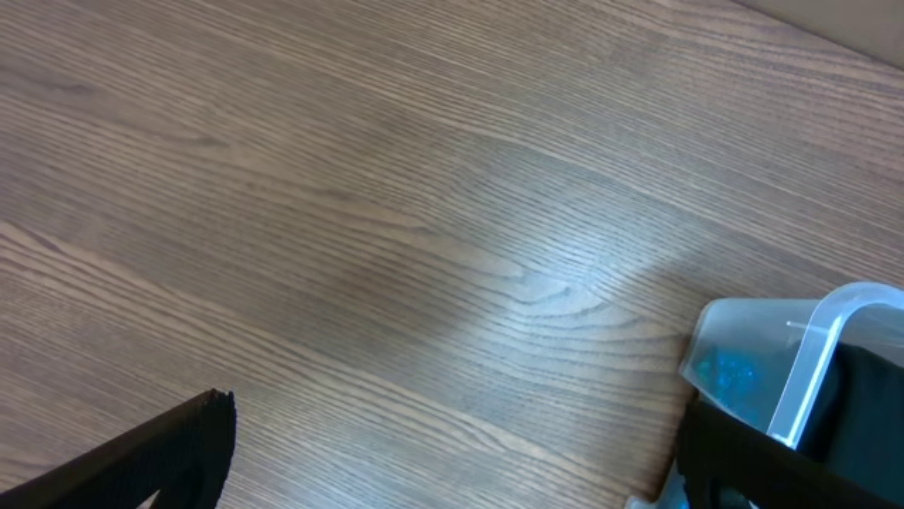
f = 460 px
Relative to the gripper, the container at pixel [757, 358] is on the right.
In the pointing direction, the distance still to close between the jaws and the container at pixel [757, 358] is 6 in.
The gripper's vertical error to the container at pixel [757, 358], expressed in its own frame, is 4 in down.
